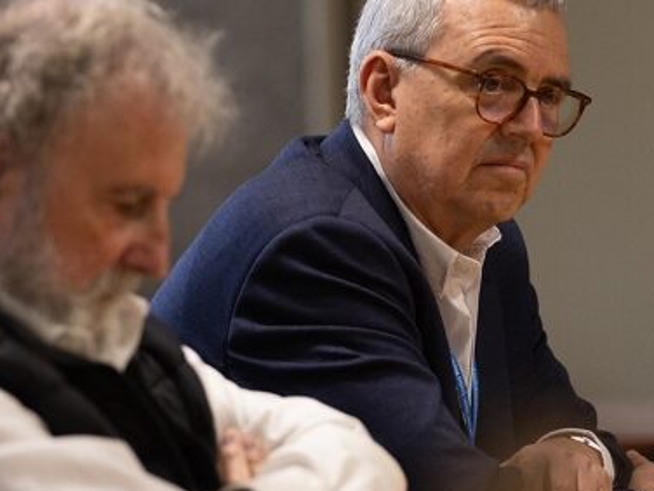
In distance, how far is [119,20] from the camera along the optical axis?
3.57 meters

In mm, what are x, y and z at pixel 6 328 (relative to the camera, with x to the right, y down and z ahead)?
(-275, 71, 3441)

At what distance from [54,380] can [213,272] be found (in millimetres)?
1884

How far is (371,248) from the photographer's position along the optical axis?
5235 millimetres

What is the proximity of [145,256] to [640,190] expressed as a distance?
9.56 meters

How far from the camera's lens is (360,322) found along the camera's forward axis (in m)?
5.11

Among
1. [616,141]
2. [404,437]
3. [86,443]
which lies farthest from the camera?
[616,141]

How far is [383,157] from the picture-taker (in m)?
5.75

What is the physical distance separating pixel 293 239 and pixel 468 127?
1.65ft

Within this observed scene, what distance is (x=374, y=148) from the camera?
5.79 meters

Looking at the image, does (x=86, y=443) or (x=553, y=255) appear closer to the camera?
(x=86, y=443)

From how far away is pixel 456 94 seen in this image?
221 inches

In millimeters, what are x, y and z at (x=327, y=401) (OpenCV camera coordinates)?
(1, 193, 4977)

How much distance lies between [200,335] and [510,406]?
98cm

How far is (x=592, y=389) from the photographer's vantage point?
13.1m

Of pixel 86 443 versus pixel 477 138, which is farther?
pixel 477 138

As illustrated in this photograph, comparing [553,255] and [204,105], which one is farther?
[553,255]

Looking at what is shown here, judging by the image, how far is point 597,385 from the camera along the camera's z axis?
13122 mm

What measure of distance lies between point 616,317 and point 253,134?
1626 mm

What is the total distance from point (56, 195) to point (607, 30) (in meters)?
9.63

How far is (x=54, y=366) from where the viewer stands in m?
3.47

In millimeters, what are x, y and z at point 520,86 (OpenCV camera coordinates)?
(273, -224, 5645)

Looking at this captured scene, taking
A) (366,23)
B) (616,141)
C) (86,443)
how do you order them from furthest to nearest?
(616,141)
(366,23)
(86,443)
